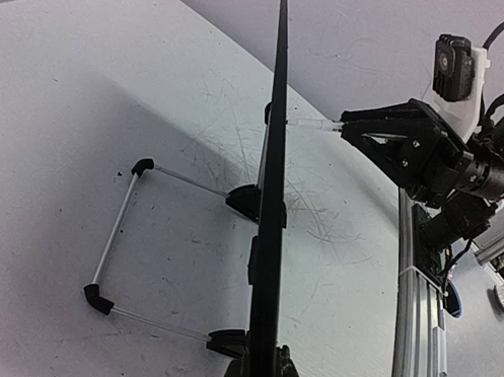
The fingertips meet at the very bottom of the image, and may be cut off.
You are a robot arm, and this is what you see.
Give the distance from the end effector fingertips to the whiteboard at <275, 140>. In millimeters, please. Leave out the unit.
Answer: 70
